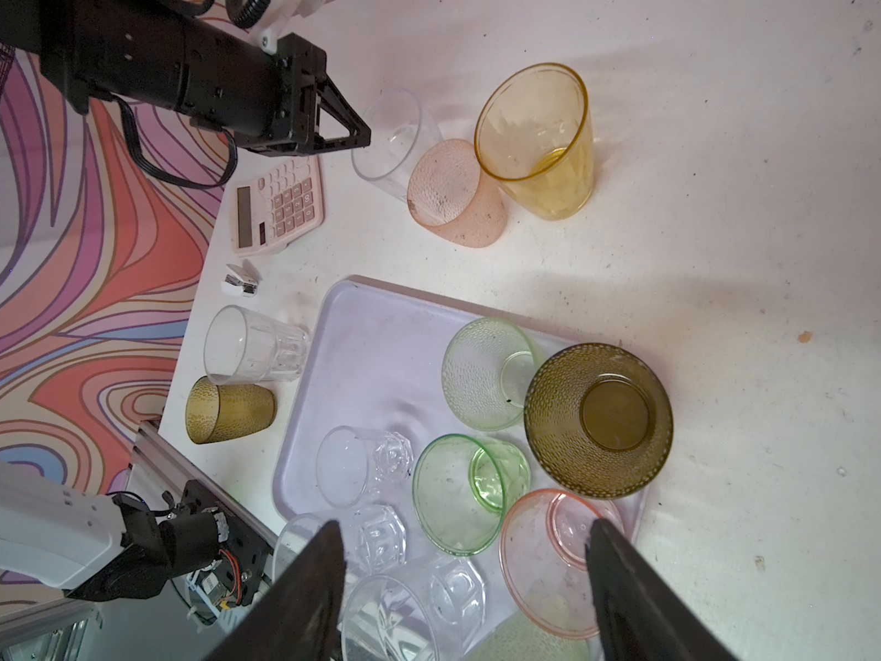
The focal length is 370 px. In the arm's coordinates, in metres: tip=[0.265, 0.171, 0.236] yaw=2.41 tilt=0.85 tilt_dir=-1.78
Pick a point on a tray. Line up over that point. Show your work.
Tray: pixel (384, 334)
Spot straight below the gripper: (571, 478)
Gap right in the picture ≈ -0.215 m
Gap up in the picture ≈ 0.120 m
Picture right, in the arm's axes = (cos(yaw), sin(yaw)) = (cos(2.41), sin(2.41)) = (-0.744, 0.668)
Picture up, in the arm's axes = (-sin(yaw), cos(yaw)) = (-0.668, -0.744)
Move = gap right × picture right + gap up × picture up = -0.215 × (-0.744, 0.668) + 0.120 × (-0.668, -0.744) = (0.080, -0.233) m
New position = tip + move = (0.265, 0.171) + (0.080, -0.233) = (0.345, -0.062) m
Length of the move = √(0.080² + (-0.233)²) = 0.246 m
Already lined up (within 0.02 m)? 0.246 ≥ 0.02, so no
